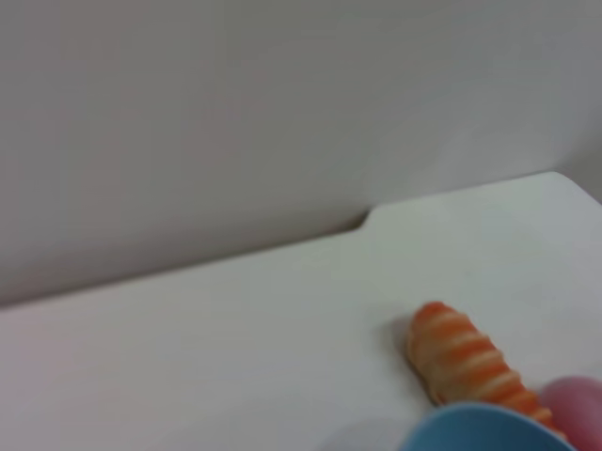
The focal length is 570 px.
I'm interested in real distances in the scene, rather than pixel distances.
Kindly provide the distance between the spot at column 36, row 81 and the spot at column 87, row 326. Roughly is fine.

~15 cm

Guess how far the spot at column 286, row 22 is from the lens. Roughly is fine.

Maybe 32 cm.

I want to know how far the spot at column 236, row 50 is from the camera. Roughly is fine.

The camera is 31 cm from the spot at column 236, row 50.

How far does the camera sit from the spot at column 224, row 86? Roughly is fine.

Somewhere near 33 cm.

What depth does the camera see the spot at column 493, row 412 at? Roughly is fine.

Looks like 31 cm.

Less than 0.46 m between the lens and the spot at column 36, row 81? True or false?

True.

